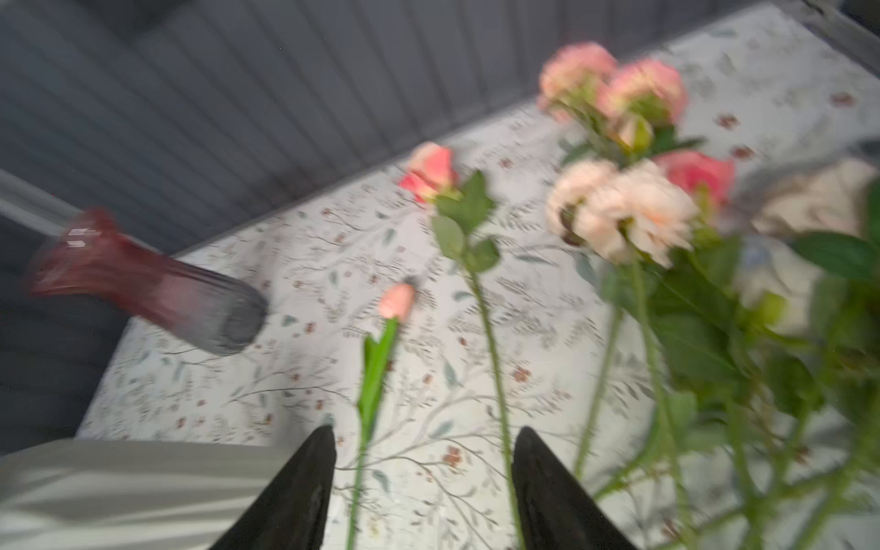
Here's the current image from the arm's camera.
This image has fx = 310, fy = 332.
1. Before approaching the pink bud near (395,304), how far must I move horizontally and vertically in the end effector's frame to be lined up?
27 mm left, 98 mm down.
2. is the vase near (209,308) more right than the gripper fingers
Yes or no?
No.
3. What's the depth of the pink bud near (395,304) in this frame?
338 mm.
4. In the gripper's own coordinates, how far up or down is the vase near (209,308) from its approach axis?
134 mm down.
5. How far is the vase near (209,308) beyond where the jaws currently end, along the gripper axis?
272 mm.
